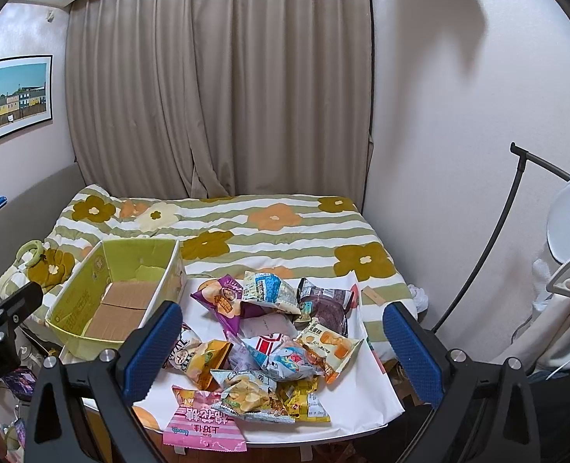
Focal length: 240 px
<question>Pixel (x=178, y=358) and pixel (x=401, y=145): how much farther off is the second one, in cm?</question>
<answer>That's about 80.3 centimetres.</answer>
<question>Need the closer of pixel (x=210, y=266) and pixel (x=334, y=146) to the camera.</question>
<answer>pixel (x=210, y=266)</answer>
<question>I need to know which of pixel (x=385, y=206) and pixel (x=233, y=179) is farther from the camera.</question>
<answer>Pixel (x=233, y=179) is further.</answer>
<question>What distance separates pixel (x=231, y=305) from the camera, in cm?</question>
<answer>It's about 46.7 centimetres away.</answer>
